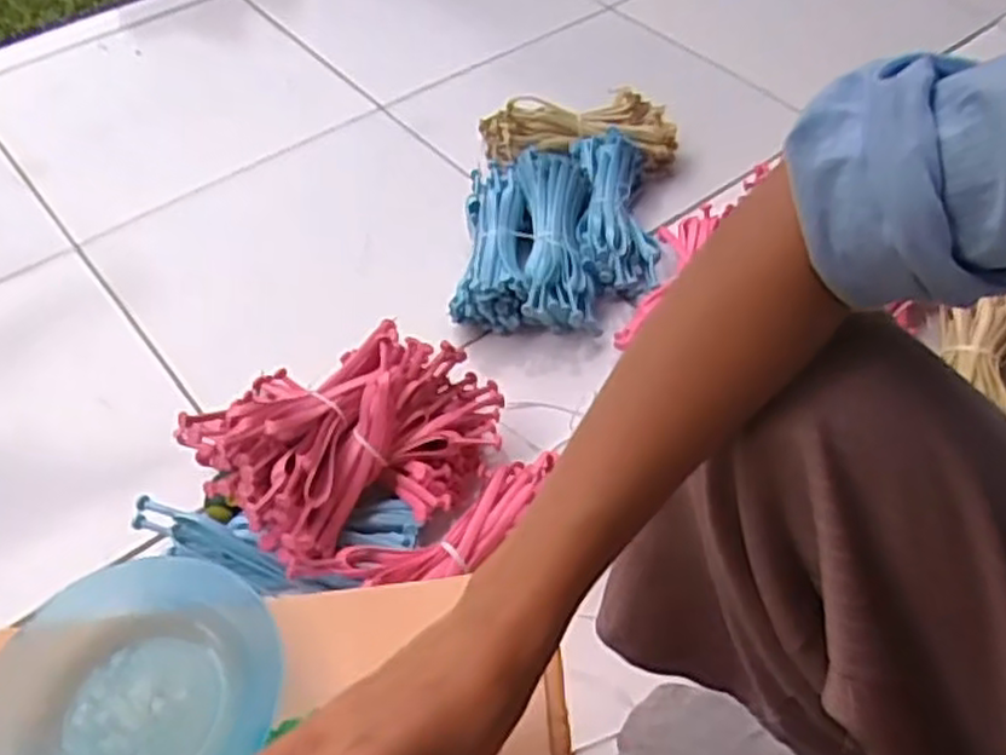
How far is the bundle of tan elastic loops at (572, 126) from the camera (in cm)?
102.3
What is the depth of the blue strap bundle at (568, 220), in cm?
91.8
